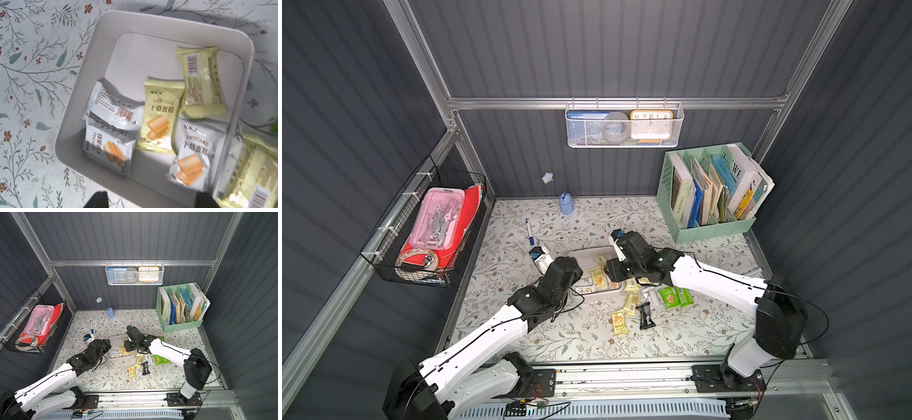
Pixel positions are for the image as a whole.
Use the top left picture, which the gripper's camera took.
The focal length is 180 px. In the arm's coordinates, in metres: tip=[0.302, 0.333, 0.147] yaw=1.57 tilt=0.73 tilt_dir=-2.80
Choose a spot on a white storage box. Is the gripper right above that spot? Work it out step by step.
White storage box: at (76, 118)
Spot straight below the gripper: (183, 169)
Error right in the picture ≈ -0.141 m
Error up in the picture ≈ 0.056 m
Picture right, in the arm's axes = (cos(yaw), sin(yaw)) = (cos(1.57), sin(1.57)) = (0.001, 1.000)
Picture up, in the arm's axes = (-sin(yaw), cos(yaw)) = (-1.000, 0.001)
Move = error right * picture right + error up * picture up = -0.141 * (0.001, 1.000) + 0.056 * (-1.000, 0.001) = (-0.056, -0.141) m
Goal = tip + move = (0.302, 0.333) + (-0.056, -0.141) = (0.246, 0.192) m
Distance to move = sqrt((-0.056)^2 + (-0.141)^2) = 0.152 m
Lined up (within 0.02 m)? 0.152 >= 0.02, so no
